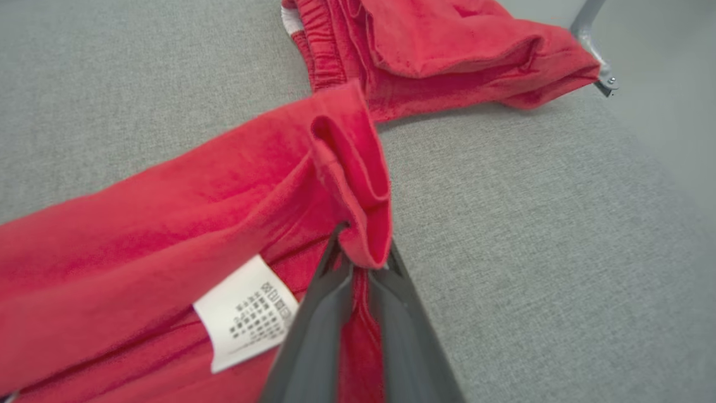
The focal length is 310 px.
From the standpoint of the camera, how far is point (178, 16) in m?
0.226

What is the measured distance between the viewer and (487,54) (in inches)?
6.36

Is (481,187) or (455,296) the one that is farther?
(481,187)

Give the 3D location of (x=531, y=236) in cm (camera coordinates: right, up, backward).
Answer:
(8.4, -1.7, -15.3)

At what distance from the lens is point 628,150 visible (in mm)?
186

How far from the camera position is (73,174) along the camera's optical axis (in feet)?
0.495

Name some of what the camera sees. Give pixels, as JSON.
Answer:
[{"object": "white care label", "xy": [248, 314]}]

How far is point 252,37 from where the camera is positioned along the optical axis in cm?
21.5

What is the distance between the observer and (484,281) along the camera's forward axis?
14.1 cm

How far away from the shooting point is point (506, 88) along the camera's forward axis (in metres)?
0.183

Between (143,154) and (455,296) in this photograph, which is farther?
(143,154)

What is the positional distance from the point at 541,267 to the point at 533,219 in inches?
0.98

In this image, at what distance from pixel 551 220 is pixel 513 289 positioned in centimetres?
4.5

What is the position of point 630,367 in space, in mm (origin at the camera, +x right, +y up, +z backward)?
(113, -69, -128)

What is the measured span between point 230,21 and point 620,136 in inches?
10.69

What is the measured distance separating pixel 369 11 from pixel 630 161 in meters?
0.170

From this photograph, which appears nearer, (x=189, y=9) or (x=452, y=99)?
(x=452, y=99)

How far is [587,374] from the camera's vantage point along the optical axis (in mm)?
126
